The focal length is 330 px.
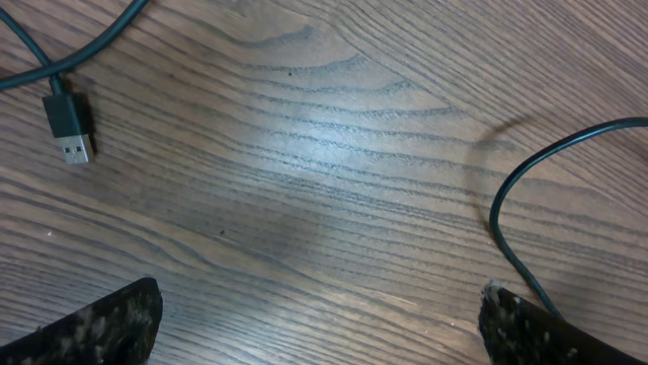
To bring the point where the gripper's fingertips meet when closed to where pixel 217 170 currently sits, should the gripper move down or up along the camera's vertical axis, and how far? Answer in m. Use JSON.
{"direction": "up", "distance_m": 0.040}

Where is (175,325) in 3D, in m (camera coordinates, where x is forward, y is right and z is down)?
(0.171, -0.078, 0.075)

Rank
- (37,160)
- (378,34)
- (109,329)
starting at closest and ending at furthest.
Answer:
1. (109,329)
2. (37,160)
3. (378,34)

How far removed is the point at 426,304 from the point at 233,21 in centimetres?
19.7

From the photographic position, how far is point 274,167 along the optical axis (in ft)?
0.57

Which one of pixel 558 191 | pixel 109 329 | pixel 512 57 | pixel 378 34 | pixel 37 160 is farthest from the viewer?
pixel 558 191

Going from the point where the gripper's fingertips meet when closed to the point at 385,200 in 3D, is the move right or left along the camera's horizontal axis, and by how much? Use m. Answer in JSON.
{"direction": "right", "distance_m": 0.036}

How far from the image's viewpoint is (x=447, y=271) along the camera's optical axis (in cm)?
20.9

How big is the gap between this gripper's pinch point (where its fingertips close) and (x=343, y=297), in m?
0.10

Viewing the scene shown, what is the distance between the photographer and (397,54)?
0.18m

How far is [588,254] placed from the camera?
0.782 feet

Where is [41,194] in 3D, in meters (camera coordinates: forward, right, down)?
(0.149, -0.130, 0.005)

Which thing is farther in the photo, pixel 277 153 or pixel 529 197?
pixel 529 197

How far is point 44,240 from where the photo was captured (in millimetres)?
152

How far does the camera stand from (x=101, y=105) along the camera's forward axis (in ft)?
0.50

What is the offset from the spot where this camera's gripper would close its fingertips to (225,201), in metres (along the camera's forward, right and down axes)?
(0.075, -0.051, -0.024)

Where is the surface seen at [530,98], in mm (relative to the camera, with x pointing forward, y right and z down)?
(209, 132, -54)

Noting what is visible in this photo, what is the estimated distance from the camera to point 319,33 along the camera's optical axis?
17.2 centimetres

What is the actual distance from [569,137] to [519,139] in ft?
0.10

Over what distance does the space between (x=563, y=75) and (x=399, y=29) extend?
0.394 feet

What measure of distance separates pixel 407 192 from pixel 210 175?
0.365 feet

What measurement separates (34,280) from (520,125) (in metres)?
0.28

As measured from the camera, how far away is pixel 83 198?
0.15 m

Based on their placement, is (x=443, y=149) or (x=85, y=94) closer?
(x=85, y=94)

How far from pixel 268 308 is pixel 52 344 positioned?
0.428 ft

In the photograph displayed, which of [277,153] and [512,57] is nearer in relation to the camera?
[277,153]

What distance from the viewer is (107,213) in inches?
6.19
